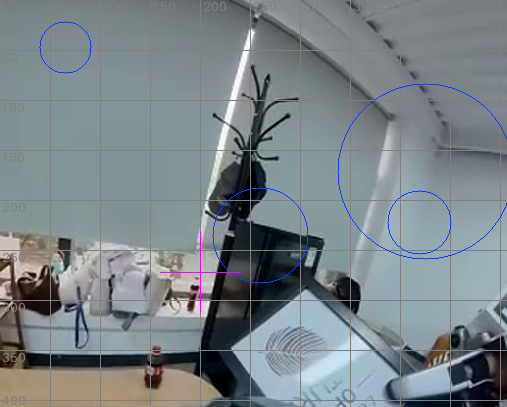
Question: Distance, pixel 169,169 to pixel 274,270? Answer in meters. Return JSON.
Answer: {"answer_m": 0.86}

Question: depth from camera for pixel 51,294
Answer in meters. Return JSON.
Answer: {"answer_m": 0.89}

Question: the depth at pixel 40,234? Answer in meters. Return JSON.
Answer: {"answer_m": 1.03}

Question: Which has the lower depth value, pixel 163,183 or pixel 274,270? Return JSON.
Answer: {"answer": "pixel 274,270"}

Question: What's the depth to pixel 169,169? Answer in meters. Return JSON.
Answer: {"answer_m": 1.42}

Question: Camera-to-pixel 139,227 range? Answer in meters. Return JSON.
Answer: {"answer_m": 1.33}

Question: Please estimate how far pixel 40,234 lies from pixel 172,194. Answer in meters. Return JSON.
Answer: {"answer_m": 0.81}

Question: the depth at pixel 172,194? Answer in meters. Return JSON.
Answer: {"answer_m": 1.44}

